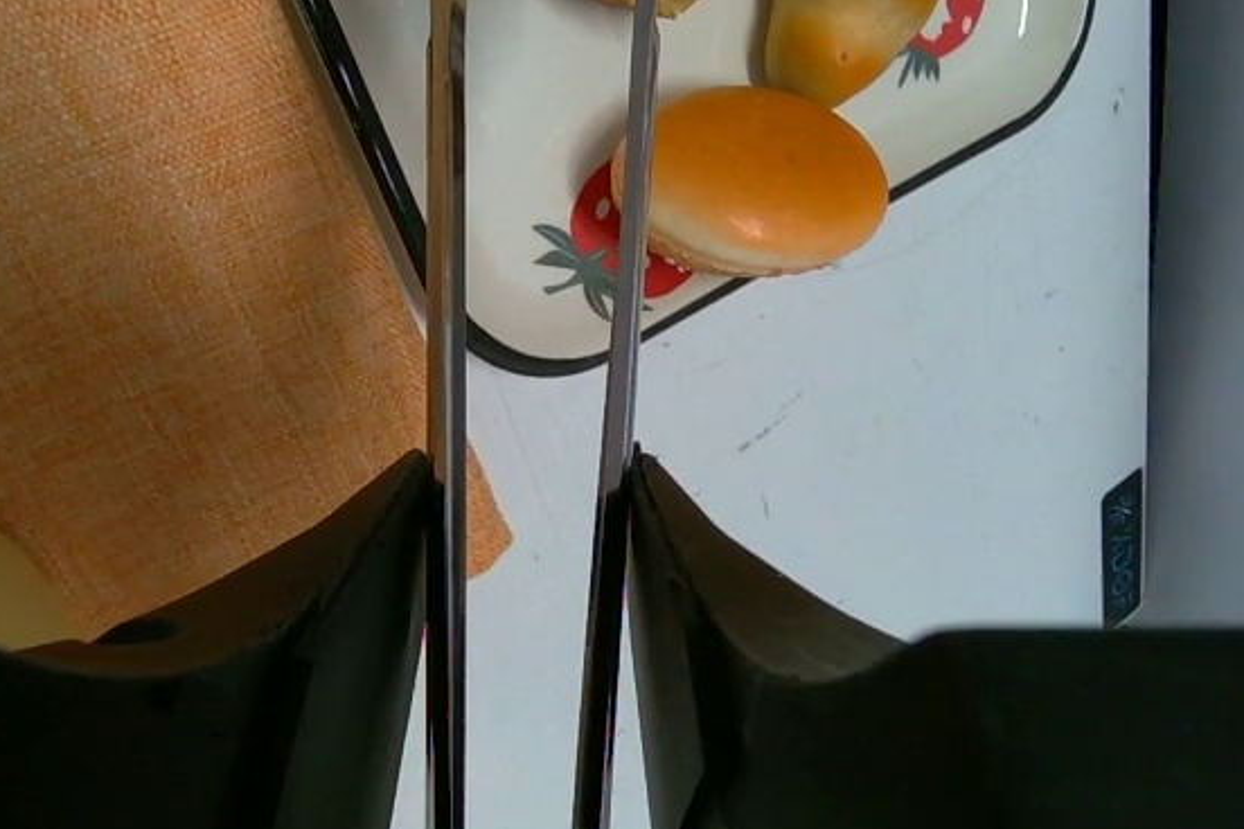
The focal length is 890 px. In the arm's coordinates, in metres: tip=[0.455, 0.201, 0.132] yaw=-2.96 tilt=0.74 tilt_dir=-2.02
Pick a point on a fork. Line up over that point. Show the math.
Fork: pixel (442, 584)
Spot straight below the gripper: (369, 335)
Offset right in the image ≈ -0.020 m, ignoring height (the point only appears right of the landing spot because of the viewpoint)
Offset up in the image ≈ -0.010 m
Image right, in the arm's axes = (cos(yaw), sin(yaw)) = (cos(-2.96), sin(-2.96)) = (-0.984, -0.181)
Image up, in the arm's axes = (-sin(yaw), cos(yaw)) = (0.181, -0.984)
Move = offset right × image right + offset up × image up = -0.020 × (-0.984, -0.181) + (-0.010) × (0.181, -0.984) = (0.018, 0.013) m
Goal = tip + move = (0.455, 0.201) + (0.018, 0.013) = (0.473, 0.214) m
Distance to move = √(0.018² + 0.013²) = 0.022 m
Lined up already (within 0.02 m)? 0.022 ≥ 0.02, so no
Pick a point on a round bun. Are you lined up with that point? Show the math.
Round bun: pixel (769, 188)
Spot straight below the gripper: (369, 335)
Offset right in the image ≈ 0.101 m
Offset up in the image ≈ 0.036 m
Image right, in the arm's axes = (cos(yaw), sin(yaw)) = (cos(-2.96), sin(-2.96)) = (-0.984, -0.181)
Image up, in the arm's axes = (-sin(yaw), cos(yaw)) = (0.181, -0.984)
Move = offset right × image right + offset up × image up = 0.101 × (-0.984, -0.181) + 0.036 × (0.181, -0.984) = (-0.093, -0.054) m
Goal = tip + move = (0.455, 0.201) + (-0.093, -0.054) = (0.362, 0.147) m
Distance to move = √((-0.093)² + (-0.054)²) = 0.108 m
Lined up (within 0.02 m)? 0.108 ≥ 0.02, so no
